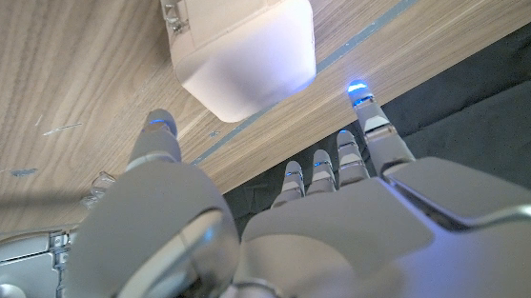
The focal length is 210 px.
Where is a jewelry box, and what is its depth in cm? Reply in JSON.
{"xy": [240, 39], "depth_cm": 12.6}
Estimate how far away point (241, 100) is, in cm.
17.4
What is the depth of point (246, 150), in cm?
42.2
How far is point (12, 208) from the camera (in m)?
0.315
